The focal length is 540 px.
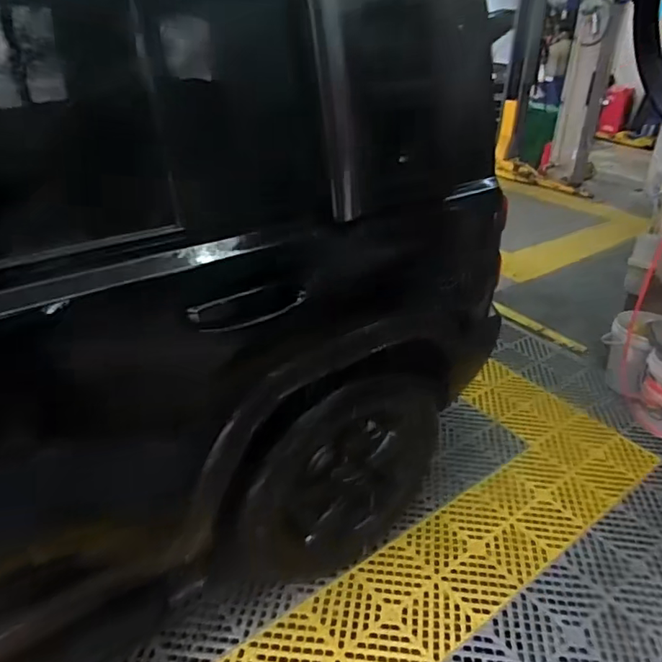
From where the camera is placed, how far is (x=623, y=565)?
1.876 meters

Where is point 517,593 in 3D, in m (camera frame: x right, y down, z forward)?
(0.641, 0.888, 1.768)

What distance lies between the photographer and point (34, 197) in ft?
7.282

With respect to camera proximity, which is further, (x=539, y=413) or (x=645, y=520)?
(x=539, y=413)

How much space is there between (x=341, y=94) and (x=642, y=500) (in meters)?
2.028

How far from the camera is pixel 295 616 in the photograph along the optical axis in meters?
1.723

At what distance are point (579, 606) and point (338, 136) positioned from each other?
1.697 m

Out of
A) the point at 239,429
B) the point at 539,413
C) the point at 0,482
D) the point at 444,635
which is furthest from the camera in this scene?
the point at 539,413

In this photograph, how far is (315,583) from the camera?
1817 millimetres

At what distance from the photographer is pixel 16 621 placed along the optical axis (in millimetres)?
1425

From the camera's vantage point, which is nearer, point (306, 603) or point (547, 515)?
point (306, 603)

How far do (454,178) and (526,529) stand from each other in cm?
136.0

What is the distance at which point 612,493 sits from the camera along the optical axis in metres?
2.174

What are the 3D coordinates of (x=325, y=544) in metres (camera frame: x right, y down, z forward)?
(-0.005, 0.690, 1.751)

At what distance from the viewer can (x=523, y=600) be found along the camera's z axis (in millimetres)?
1748

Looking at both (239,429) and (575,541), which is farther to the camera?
(575,541)

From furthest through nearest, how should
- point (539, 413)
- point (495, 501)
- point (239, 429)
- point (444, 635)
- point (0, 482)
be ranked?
1. point (539, 413)
2. point (495, 501)
3. point (0, 482)
4. point (444, 635)
5. point (239, 429)

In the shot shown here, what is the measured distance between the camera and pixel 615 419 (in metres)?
2.545

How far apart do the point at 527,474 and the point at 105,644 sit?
1664 millimetres

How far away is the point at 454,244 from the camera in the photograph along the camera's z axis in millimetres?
1662

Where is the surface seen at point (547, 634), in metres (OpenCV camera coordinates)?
(0.698, 0.963, 1.653)

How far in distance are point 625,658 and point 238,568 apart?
4.020 feet

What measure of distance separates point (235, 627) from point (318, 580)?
11.51 inches
